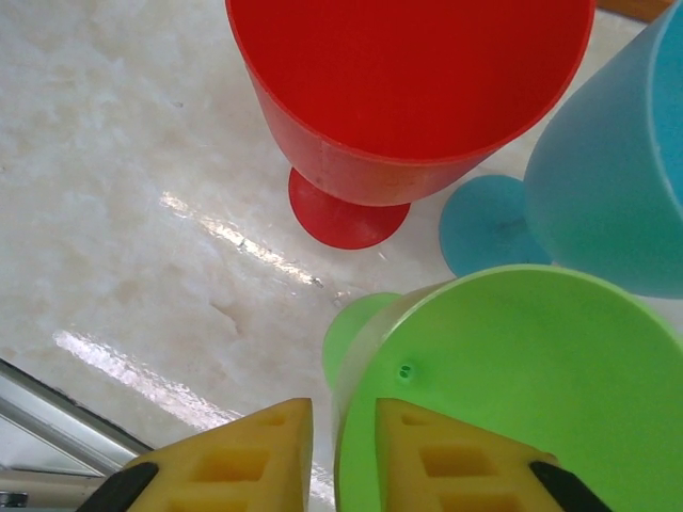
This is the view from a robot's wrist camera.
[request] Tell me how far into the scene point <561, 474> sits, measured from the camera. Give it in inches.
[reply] Its depth is about 2.4 inches.
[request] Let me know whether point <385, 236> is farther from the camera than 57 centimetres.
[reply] No.
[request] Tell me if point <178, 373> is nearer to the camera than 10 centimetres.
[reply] No.
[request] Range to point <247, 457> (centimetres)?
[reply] 7.1 centimetres, roughly.
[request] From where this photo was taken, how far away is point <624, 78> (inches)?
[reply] 4.0 inches from the camera.
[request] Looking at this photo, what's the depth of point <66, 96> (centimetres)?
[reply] Maybe 24.7 centimetres.
